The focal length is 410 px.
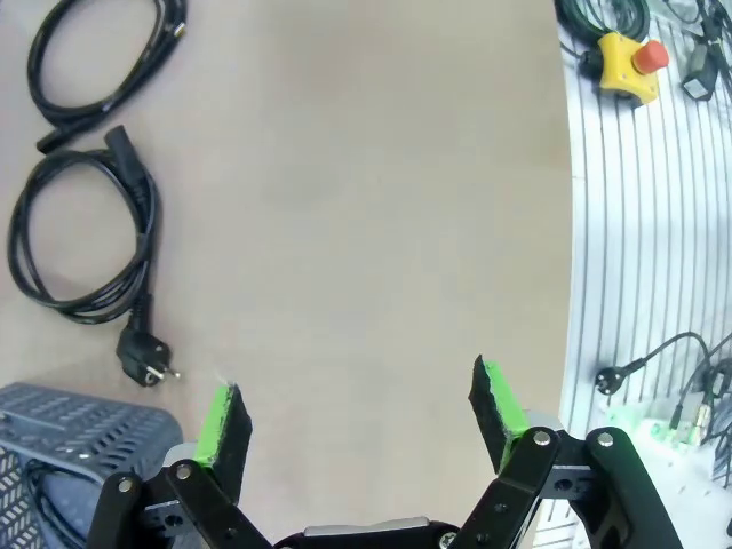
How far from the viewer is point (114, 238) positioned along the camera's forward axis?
0.933 feet

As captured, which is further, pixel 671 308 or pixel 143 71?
pixel 671 308

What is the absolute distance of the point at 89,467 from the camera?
0.17 metres

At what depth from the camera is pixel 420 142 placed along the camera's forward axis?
295 mm

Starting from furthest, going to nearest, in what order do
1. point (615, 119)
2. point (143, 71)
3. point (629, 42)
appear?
1. point (615, 119)
2. point (629, 42)
3. point (143, 71)

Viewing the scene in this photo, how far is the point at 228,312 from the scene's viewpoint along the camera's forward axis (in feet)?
0.96

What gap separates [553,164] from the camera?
0.994ft

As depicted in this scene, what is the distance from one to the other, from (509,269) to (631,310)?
11.57 inches

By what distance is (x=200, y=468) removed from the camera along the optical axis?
3.63 inches

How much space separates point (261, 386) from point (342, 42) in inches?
10.68

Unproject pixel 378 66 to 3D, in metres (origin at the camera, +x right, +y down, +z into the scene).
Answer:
(0.007, -0.164, 0.290)

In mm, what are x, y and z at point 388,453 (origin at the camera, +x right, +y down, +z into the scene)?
(15, 136, 308)

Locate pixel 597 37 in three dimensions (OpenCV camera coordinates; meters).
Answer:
(0.301, -0.320, 0.420)

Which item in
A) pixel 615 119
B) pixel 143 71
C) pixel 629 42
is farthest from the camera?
pixel 615 119

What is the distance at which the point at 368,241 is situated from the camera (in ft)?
0.98

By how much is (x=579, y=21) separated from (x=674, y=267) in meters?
0.36

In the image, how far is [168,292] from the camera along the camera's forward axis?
0.951ft

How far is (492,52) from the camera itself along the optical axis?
0.966 ft

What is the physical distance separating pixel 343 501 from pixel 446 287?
0.19m

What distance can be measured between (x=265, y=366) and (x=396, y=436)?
4.48 inches

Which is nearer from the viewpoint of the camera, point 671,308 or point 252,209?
point 252,209

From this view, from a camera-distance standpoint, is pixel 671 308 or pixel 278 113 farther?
pixel 671 308

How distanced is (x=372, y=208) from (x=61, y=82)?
310 millimetres
